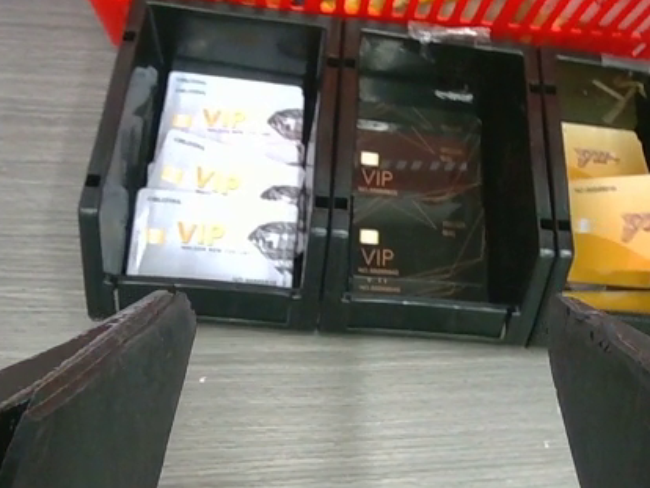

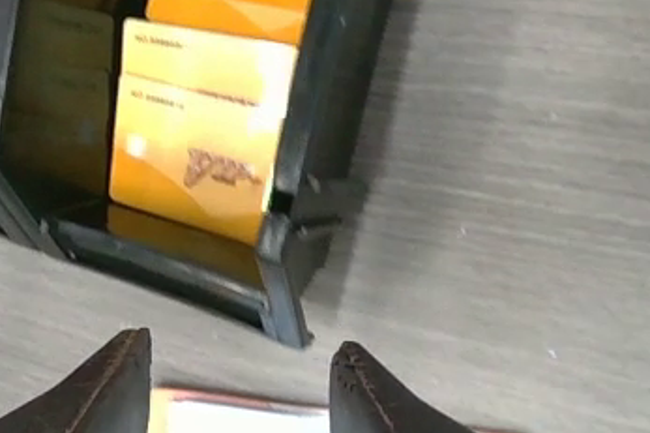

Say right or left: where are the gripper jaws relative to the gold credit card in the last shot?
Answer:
right
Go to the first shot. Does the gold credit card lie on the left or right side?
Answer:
right
